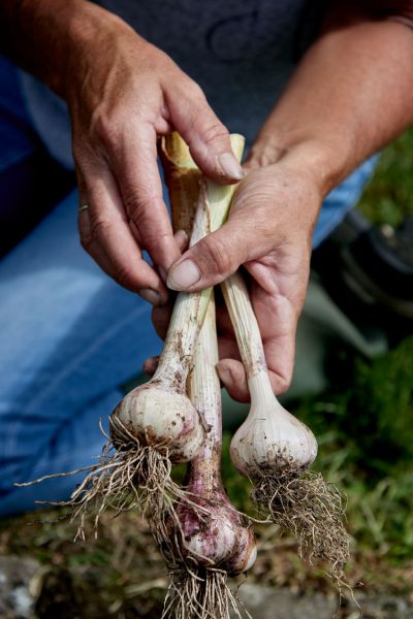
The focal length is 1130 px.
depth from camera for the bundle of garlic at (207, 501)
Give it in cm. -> Its depth is about 72.2 cm.
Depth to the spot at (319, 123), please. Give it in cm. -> Depth: 87.5 cm.
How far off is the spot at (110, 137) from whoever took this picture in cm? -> 78.4 cm, roughly.
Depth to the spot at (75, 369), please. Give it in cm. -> Roughly 98.5 cm from the viewpoint.
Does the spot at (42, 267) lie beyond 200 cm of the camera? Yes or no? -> No
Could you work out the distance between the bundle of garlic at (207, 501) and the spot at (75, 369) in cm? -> 29.5 cm or so.
